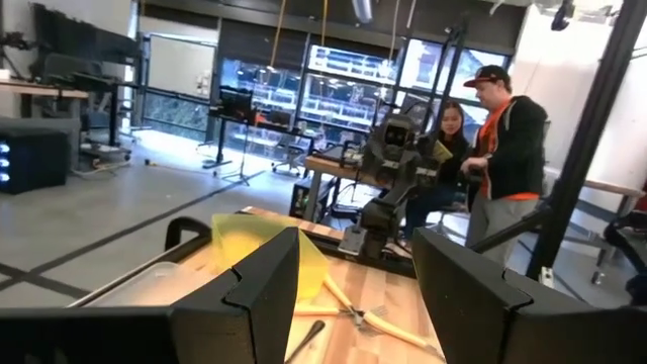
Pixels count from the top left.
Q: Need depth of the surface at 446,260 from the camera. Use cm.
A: Roughly 8.2cm.
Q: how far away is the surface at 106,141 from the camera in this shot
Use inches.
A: It's 153.5in away.
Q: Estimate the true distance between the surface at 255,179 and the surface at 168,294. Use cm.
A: Looks like 388.9cm.
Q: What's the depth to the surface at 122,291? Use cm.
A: 43.5cm, roughly.
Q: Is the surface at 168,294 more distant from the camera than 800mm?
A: No
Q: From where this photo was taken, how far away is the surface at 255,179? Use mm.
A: 4320mm from the camera.
